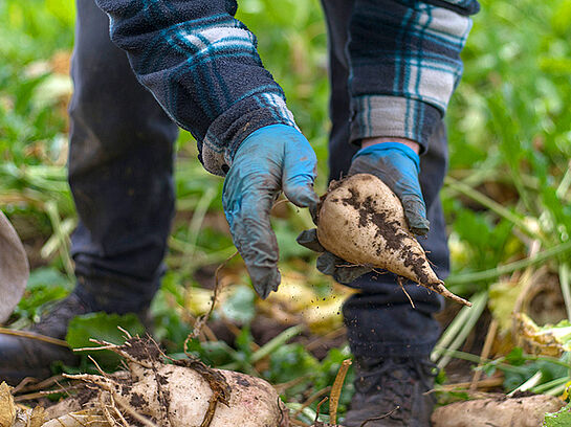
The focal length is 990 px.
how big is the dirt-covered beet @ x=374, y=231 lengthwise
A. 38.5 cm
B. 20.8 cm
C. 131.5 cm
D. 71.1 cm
B
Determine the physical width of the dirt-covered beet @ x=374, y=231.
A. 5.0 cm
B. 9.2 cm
B
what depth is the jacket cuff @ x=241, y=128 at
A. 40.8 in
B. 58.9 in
A
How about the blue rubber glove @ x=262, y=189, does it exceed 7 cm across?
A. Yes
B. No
A
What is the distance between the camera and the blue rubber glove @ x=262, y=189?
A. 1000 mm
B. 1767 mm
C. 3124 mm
A
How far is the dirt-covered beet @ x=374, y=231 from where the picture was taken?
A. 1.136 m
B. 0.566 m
A
